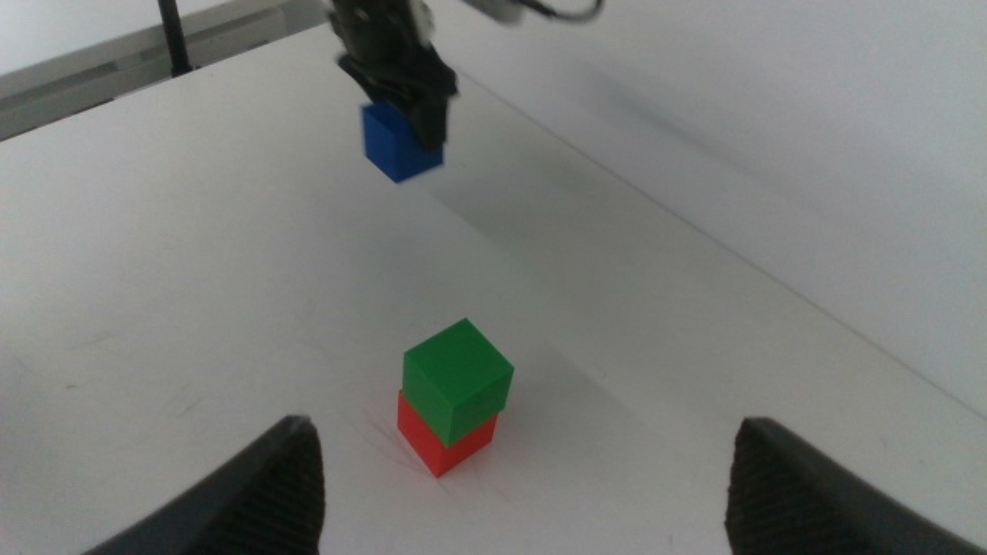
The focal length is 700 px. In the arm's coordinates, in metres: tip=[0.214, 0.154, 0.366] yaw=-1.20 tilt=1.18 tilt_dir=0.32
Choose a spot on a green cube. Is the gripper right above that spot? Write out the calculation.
Green cube: pixel (457, 369)
Spot straight below the gripper: below the image
Offset right in the image: about 0.001 m
Offset up in the image: about 0.211 m
Image right, in the arm's axes = (cos(yaw), sin(yaw)) = (cos(-1.20), sin(-1.20)) = (0.362, -0.932)
Image up, in the arm's axes = (-sin(yaw), cos(yaw)) = (0.932, 0.362)
Move = offset right * image right + offset up * image up = 0.001 * (0.362, -0.932) + 0.211 * (0.932, 0.362) = (0.197, 0.075) m
Target = tip + move = (0.214, 0.154) + (0.197, 0.075) = (0.411, 0.229) m
Distance to move = sqrt(0.197^2 + 0.075^2) = 0.211 m
Lined up (within 0.02 m)? 0.211 >= 0.02, so no
